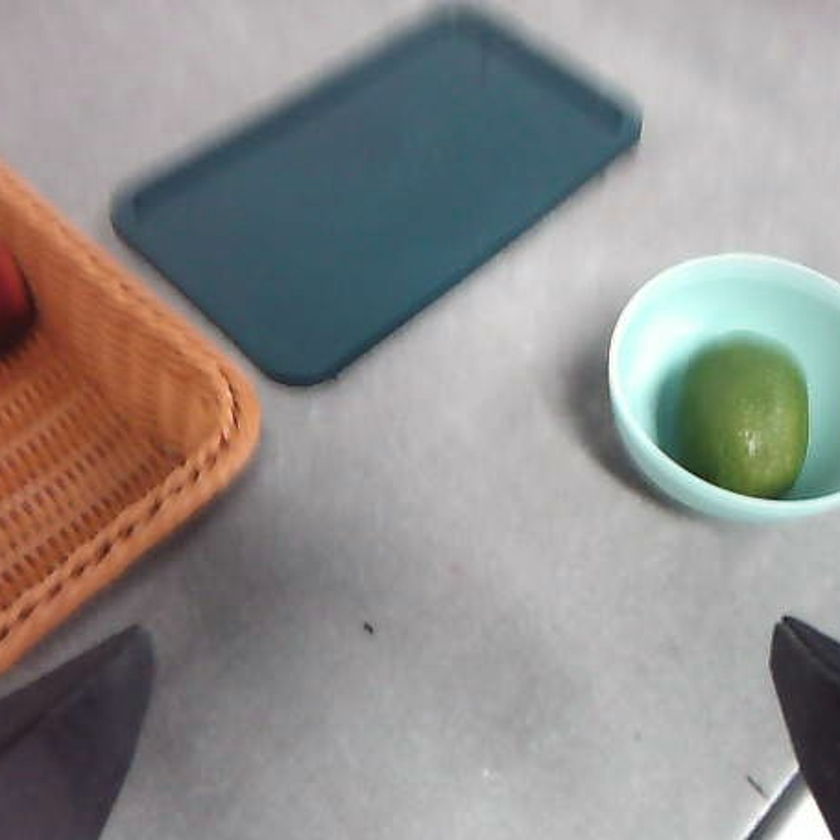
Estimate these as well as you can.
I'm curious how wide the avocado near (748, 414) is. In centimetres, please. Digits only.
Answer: 5
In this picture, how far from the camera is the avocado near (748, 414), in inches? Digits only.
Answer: 14
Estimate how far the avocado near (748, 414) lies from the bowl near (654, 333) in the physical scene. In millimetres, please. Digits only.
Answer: 78
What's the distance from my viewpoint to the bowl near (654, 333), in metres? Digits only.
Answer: 0.40
